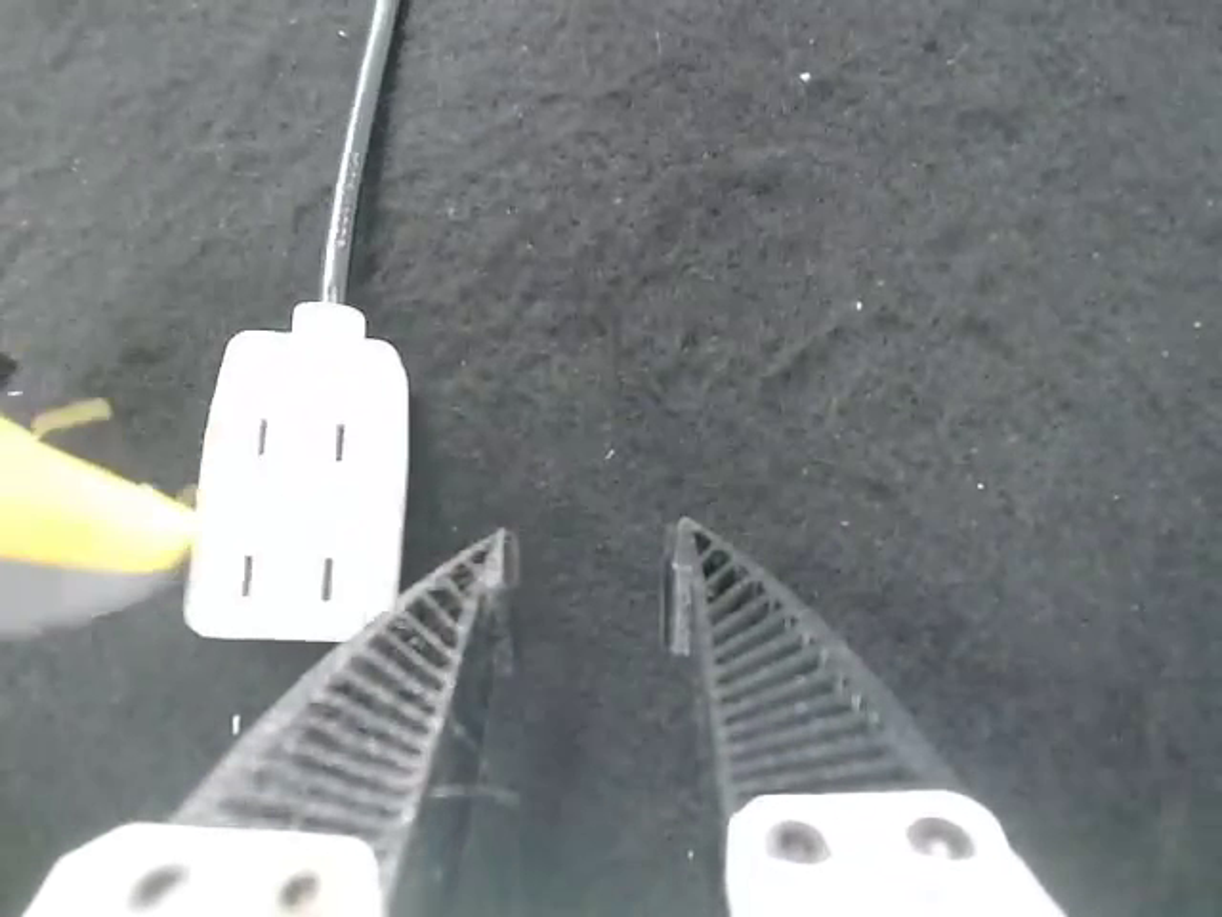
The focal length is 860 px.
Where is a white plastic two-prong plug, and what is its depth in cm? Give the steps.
Pixel: (302, 469)
Edge pixels: (286, 639), (324, 303)
Size in the image = sqrt((324 - 286)^2 + (639 - 303)^2) = 338 px
Real size: about 5.6 cm
Depth = focal length * real size / size in the image = 860 * 5.6 / 338 = 14.2 cm
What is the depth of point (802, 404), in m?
0.154
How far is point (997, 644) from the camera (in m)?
0.144
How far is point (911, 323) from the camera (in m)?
0.155
